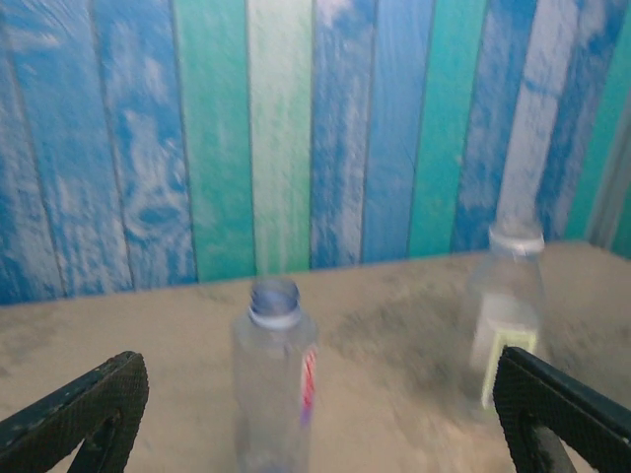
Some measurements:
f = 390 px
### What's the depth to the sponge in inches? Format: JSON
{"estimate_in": null}

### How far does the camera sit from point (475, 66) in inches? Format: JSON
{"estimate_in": 25.1}

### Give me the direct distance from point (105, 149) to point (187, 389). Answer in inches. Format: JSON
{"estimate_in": 13.5}

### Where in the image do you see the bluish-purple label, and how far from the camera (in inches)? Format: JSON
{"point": [308, 382], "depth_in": 9.7}

